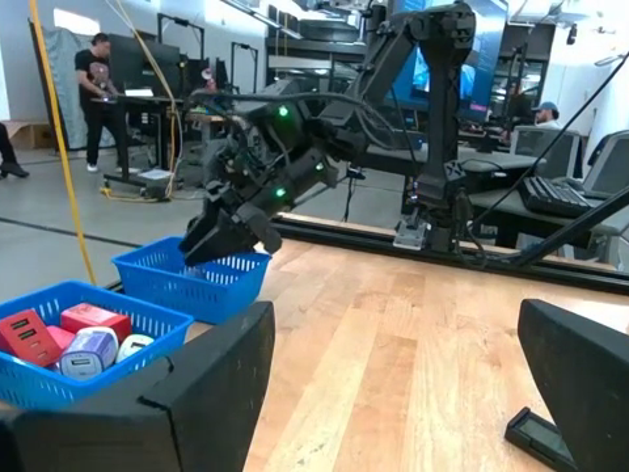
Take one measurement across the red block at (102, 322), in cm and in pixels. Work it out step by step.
True span ≈ 5.9 cm
Opposite edges: (62, 314), (131, 329)
Span in the image = √((131 − 62)² + (329 − 314)²) = 71 px
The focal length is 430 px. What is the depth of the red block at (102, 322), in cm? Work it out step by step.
Depth = focal length × true span ÷ span in the image = 430 × 5.9 ÷ 71 = 35.7 cm
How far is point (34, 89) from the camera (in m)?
4.504
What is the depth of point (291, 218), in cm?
87.9
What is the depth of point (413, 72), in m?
1.185
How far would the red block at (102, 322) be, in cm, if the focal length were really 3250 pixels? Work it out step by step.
Depth = focal length × true span ÷ span in the image = 3250 × 5.9 ÷ 71 = 270.1 cm
